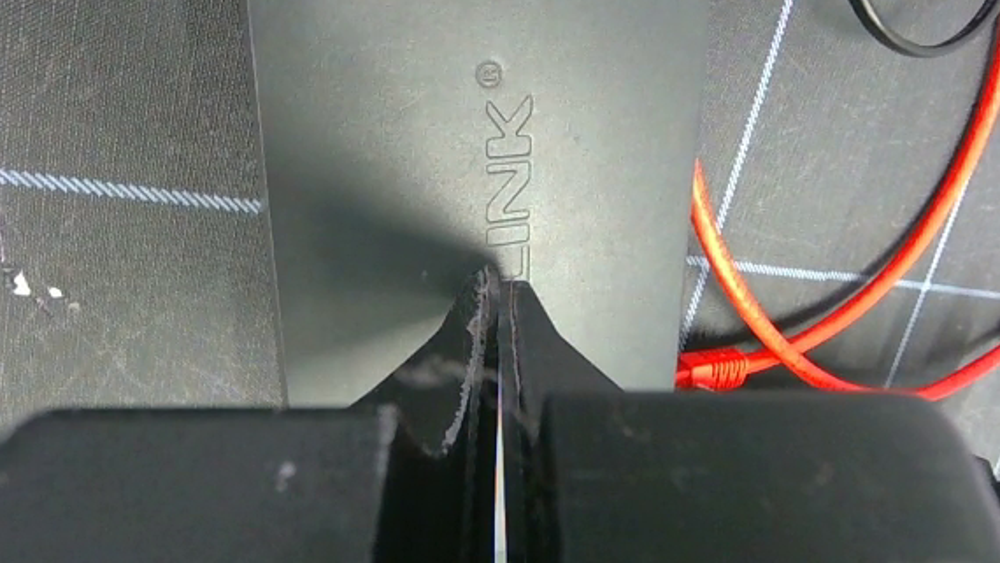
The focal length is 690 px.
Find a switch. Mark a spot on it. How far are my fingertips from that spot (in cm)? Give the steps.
Where the fingertips would meet: at (498, 293), depth ≈ 14.9 cm
Switch: at (478, 118), depth ≈ 14.1 cm
Ahead = object depth − fingertip depth = 14.1 − 14.9 = -0.8 cm
Right of the fingertips ≈ -0.4 cm
Down from the fingertips ≈ -3.7 cm
Distance = √(ahead² + right² + down²) = √((-0.8)² + (-0.4)² + (-3.7)²) = 3.8 cm
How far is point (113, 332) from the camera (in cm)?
14.8
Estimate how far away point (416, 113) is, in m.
0.136
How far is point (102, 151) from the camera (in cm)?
13.8
